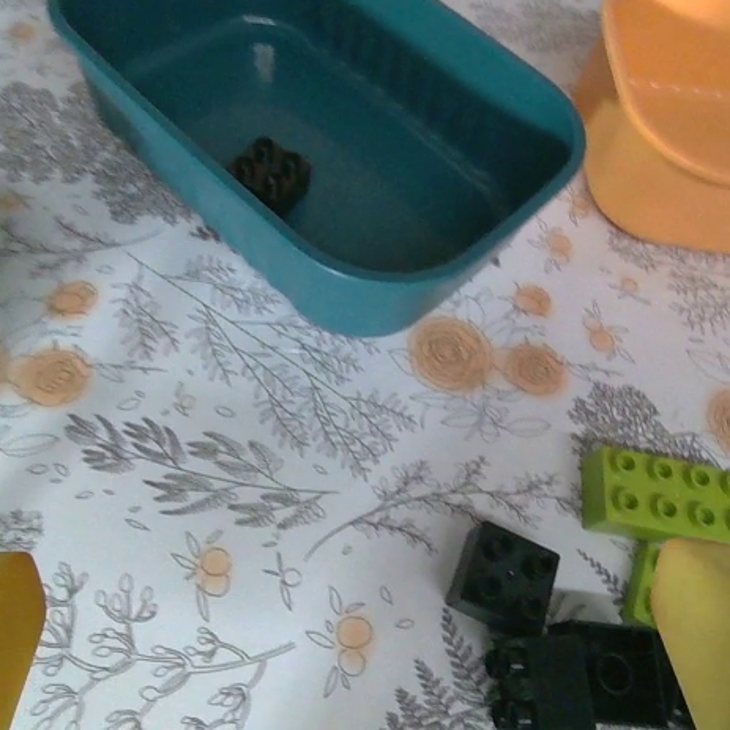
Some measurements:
Q: Can you tell me how I should move the hand, sideways, vertically and forward or back, to get to the single black square brick? Give it in meters. Roughly is fine.
A: left: 0.03 meters, up: 0.02 meters, forward: 0.24 meters
Q: Approach-axis distance from fingertips to the small black plastic bricks, please. Give it in meters. Roughly is fine.
A: about 0.10 meters
Q: How far do I need to slide sideways to line up with the small black plastic bricks? Give it in meters. Roughly is fine.
A: right: 0.06 meters
